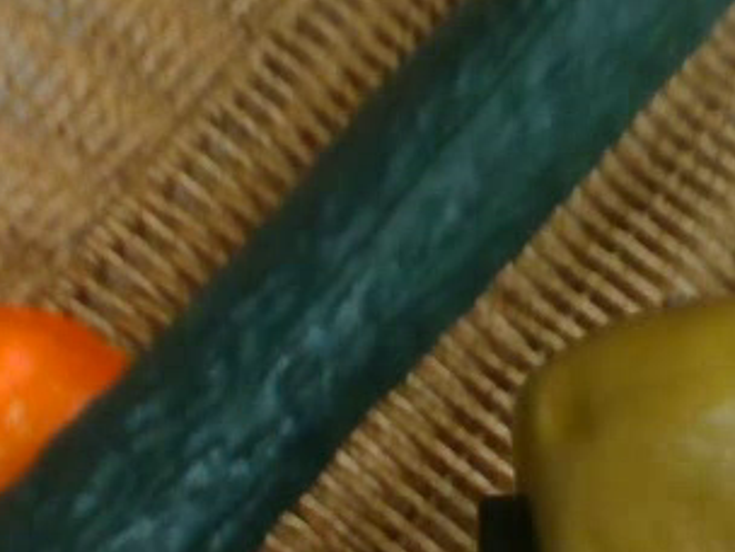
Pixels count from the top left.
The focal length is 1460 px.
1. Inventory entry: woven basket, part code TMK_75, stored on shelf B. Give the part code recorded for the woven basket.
The part code is TMK_75.
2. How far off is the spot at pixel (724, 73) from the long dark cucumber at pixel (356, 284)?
4 in.
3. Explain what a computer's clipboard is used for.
It temporarily holds copied or cut data so that it can be pasted elsewhere.
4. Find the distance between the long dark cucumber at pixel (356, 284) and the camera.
9 in.
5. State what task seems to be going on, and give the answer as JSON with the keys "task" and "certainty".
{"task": "possibly picking up or sorting produce on a woven surface", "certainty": "low"}
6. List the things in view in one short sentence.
In view are a dark green cucumber, a bright orange object, a yellow-green object, a small black shape and a woven tan surface.
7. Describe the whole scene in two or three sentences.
A long dark green cucumber lies diagonally across a tan woven surface. A bright orange rounded object is partly visible at the left edge, and a smooth yellow-green object sits at the lower right. A small black shape shows at the bottom edge beside the yellow-green object.
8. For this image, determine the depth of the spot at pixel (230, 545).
9 in.
